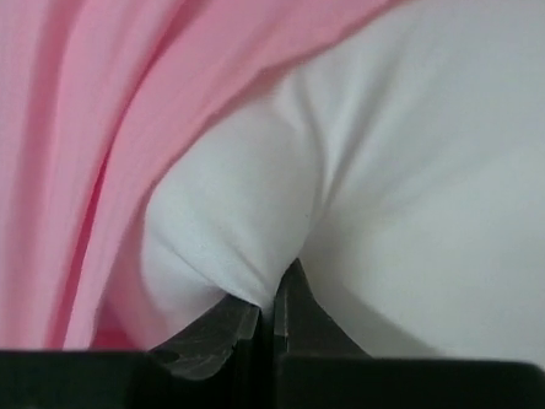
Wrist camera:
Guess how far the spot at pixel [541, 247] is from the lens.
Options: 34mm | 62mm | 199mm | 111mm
199mm
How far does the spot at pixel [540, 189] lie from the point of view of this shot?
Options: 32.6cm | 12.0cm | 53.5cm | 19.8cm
19.8cm
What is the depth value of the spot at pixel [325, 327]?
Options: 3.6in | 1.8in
3.6in
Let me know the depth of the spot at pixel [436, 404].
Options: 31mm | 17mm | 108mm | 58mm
31mm
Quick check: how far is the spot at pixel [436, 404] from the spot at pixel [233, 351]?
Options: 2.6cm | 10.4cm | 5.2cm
5.2cm
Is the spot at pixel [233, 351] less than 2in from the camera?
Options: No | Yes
No
